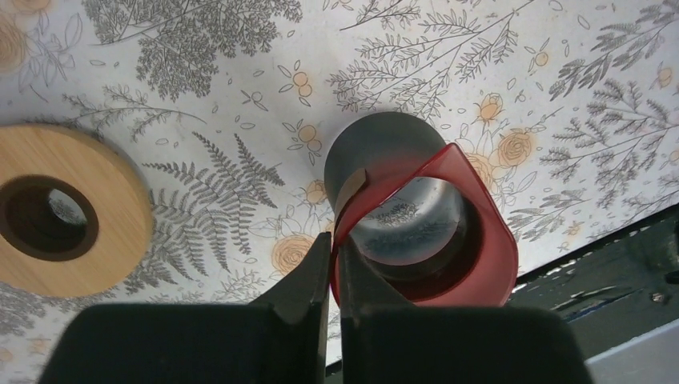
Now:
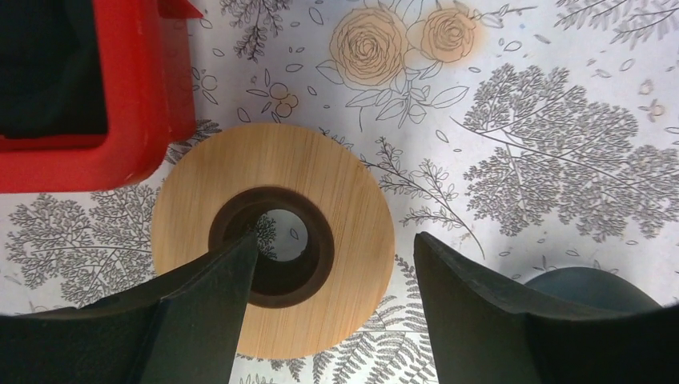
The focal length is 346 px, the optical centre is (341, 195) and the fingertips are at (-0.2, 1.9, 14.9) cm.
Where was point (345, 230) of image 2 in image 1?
[74, 176]
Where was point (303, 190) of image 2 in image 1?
[23, 171]
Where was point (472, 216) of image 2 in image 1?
[170, 101]
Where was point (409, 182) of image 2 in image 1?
[109, 110]
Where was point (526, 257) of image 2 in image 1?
[231, 100]
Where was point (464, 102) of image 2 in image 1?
[86, 27]
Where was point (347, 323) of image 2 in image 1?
[136, 229]
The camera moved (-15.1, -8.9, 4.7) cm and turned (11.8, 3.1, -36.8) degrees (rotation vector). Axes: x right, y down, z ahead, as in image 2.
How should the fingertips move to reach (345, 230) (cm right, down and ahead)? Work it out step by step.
Match in image 1: (74, 176)
Lens distortion: small
With the camera's turn undone = (74, 176) rotated by (-11.8, -3.1, 36.8) degrees = (99, 80)
Disparity in x = 99 − 345 = -246 px
Pixels from centre = 99 − 341 = -242 px
Depth = (focal length × move right − pixels from centre × move ahead) / disparity = (346 × (-15.1) − (-242) × 4.7) / (-246) = (-5224.6 − (-1137.4)) / (-246) = -4087.2 / (-246) = 16.6 cm
Right of the camera = (x − centre x) × depth / focal length = (345 − 341) × 16.6 / 346 = 0.2 cm
Down from the camera = (y − centre y) × depth / focal length = (230 − 195) × 16.6 / 346 = 1.7 cm
From the fingertips = (right, down, depth) − fingertips = (0.2, 1.7, 16.6) − (-0.2, 1.9, 14.9) = (0.4, -0.2, 1.7) cm
Between the fingers? maybe
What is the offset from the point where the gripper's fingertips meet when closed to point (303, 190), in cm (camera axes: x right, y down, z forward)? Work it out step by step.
Match in image 1: (23, 171)
Lens distortion: small
With the camera's turn undone = (23, 171) rotated by (-11.8, -3.1, 36.8) degrees = (63, 46)
Disparity in x = 63 − 303 = -240 px
Pixels from centre = 63 − 341 = -278 px
Depth = (focal length × move right − pixels from centre × move ahead) / disparity = (346 × (-15.1) − (-278) × 4.7) / (-240) = (-5224.6 − (-1306.6)) / (-240) = -3918 / (-240) = 16.3 cm
Right of the camera = (x − centre x) × depth / focal length = (303 − 341) × 16.3 / 346 = -1.8 cm
Down from the camera = (y − centre y) × depth / focal length = (190 − 195) × 16.3 / 346 = -0.2 cm
From the fingertips = (right, down, depth) − fingertips = (-1.8, -0.2, 16.3) − (-0.2, 1.9, 14.9) = (-1.6, -2.1, 1.4) cm
Between the fingers? no
